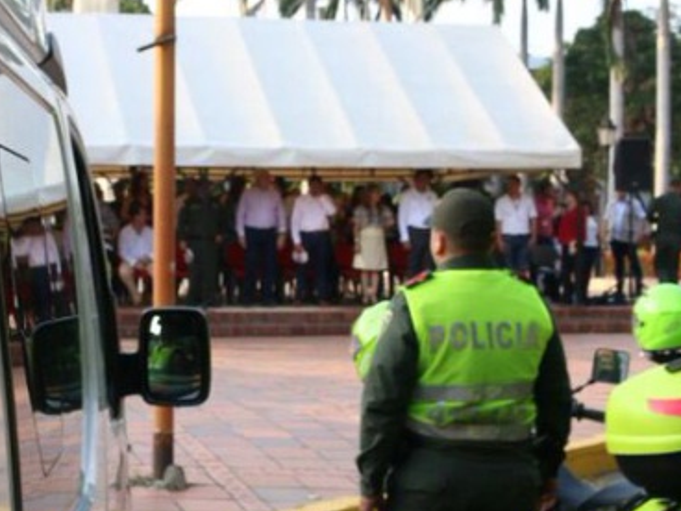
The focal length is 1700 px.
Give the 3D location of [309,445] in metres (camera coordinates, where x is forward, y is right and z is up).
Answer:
(10.66, -0.19, -1.19)

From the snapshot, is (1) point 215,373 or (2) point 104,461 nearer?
(2) point 104,461

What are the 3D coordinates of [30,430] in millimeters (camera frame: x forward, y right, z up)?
(2429, -448, -252)

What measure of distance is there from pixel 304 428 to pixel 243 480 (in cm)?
220

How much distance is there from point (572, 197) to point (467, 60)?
7.40 ft

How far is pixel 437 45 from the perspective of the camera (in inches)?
859

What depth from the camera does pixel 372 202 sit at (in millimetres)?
20836

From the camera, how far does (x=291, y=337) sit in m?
18.8

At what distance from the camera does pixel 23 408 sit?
239 centimetres

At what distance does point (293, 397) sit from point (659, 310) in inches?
325

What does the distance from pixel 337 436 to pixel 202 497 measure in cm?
246

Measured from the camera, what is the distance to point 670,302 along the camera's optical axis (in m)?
5.16

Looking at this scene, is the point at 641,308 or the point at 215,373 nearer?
the point at 641,308

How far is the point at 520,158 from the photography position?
801 inches

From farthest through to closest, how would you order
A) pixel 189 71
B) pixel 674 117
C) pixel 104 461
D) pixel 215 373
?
pixel 674 117 > pixel 189 71 > pixel 215 373 > pixel 104 461

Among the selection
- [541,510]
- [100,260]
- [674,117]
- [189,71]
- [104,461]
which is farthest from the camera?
[674,117]

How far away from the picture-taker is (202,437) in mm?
10902

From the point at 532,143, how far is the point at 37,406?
1827cm

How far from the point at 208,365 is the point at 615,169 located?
59.5 feet

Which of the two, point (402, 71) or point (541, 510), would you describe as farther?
point (402, 71)

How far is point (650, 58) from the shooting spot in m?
69.7

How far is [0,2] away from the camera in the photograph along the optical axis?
2.78 metres

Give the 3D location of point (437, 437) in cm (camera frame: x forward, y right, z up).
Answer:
(452, 26, -48)
